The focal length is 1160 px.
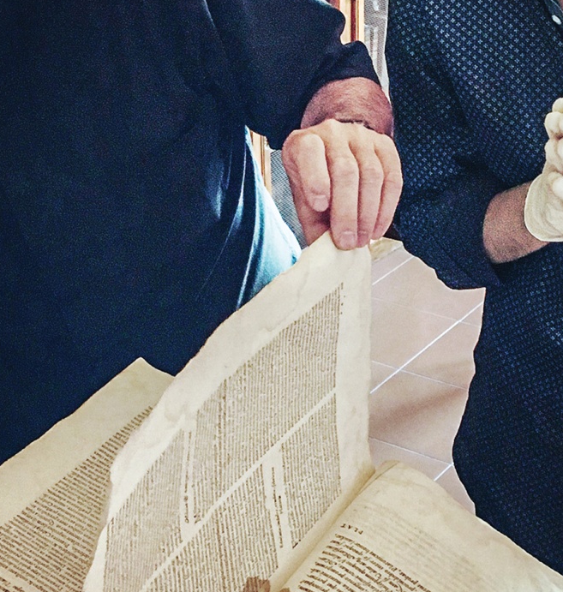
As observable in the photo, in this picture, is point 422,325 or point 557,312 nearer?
point 557,312

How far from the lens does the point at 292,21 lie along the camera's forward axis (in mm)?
1303

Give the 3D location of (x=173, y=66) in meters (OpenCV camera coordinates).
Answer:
(-0.12, -0.26, 1.30)

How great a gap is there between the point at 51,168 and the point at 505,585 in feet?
2.28

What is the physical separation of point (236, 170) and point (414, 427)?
163 cm

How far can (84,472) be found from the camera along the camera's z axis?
3.03ft

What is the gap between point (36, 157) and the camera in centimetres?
126

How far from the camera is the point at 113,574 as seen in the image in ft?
2.15

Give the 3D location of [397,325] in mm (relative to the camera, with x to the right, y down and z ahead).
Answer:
(338, 86, 3398)

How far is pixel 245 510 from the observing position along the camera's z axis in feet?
2.59

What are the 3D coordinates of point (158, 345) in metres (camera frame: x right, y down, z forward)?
(-0.14, 0.06, 1.32)

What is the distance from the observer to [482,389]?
129 centimetres

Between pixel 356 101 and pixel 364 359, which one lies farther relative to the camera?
pixel 356 101

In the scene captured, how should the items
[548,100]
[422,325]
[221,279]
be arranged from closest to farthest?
[548,100], [221,279], [422,325]

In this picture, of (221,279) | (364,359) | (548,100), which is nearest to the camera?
(364,359)

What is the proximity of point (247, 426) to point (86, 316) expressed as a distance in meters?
0.54

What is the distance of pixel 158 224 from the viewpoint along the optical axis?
1.29 metres

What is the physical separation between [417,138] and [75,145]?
0.38 metres

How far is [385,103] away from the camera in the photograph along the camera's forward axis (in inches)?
46.5

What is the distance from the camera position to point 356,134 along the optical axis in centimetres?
97

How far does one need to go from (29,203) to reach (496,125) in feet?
1.66

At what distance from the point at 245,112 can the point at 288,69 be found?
95 mm
